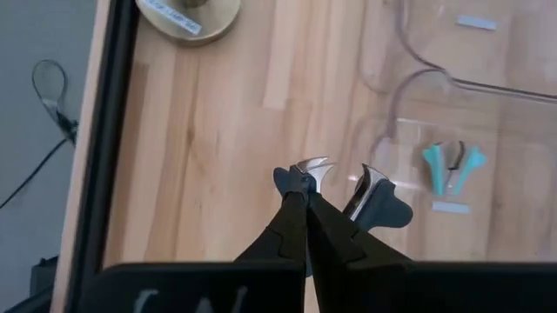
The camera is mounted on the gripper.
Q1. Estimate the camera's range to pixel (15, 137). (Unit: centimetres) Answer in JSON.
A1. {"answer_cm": 104.4}

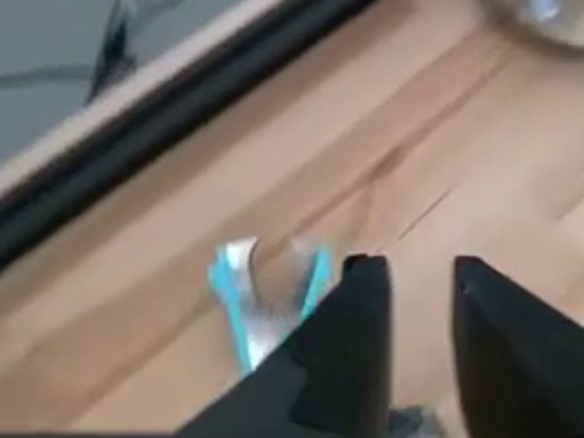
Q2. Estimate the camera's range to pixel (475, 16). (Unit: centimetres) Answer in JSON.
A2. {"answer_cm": 33.5}

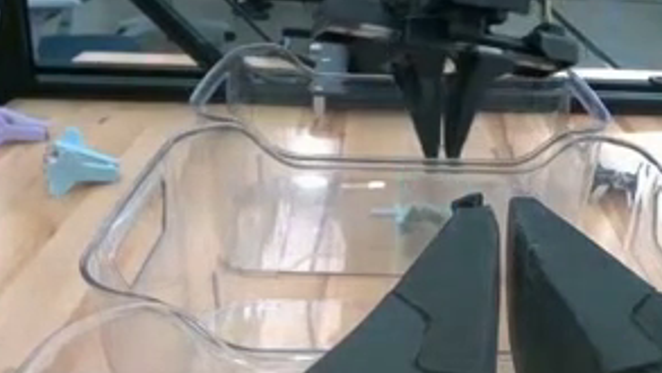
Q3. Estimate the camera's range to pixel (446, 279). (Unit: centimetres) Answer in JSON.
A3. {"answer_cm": 7.6}

